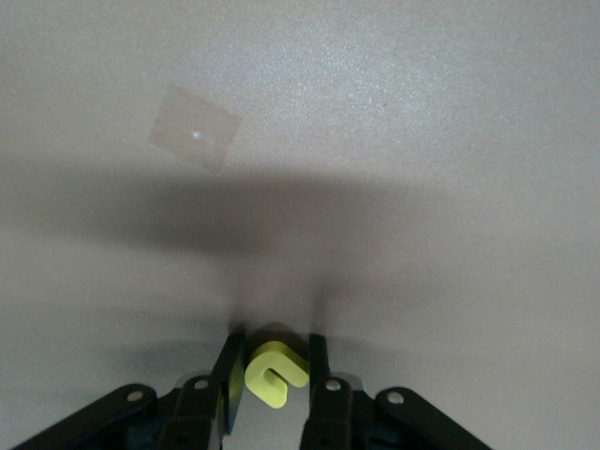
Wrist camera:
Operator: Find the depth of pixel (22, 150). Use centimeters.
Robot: Roughly 14.0 cm
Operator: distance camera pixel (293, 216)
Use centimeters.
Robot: Roughly 14.6 cm
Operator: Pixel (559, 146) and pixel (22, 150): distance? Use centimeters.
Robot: Roughly 20.9 cm
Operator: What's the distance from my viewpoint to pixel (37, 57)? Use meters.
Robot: Roughly 0.133 m
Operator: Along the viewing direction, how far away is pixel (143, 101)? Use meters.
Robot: Roughly 0.136 m
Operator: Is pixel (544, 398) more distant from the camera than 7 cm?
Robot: Yes
